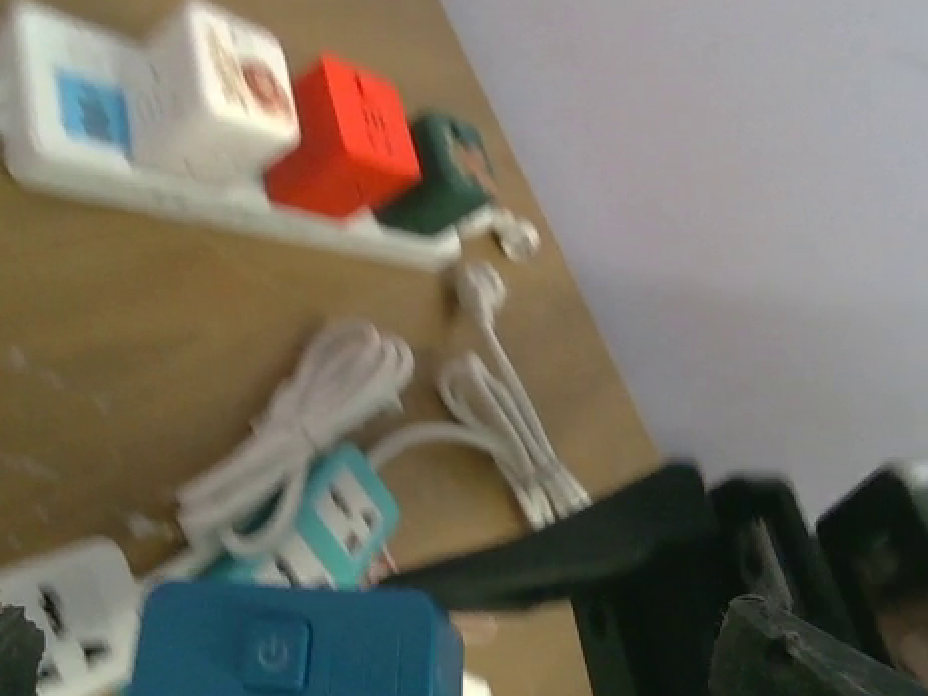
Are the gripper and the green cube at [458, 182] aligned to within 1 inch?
No
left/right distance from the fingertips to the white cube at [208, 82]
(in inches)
left by 2.6
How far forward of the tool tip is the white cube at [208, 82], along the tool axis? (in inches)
10.7
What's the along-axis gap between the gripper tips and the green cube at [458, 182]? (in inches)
14.9
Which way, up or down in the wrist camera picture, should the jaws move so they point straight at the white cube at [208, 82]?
up
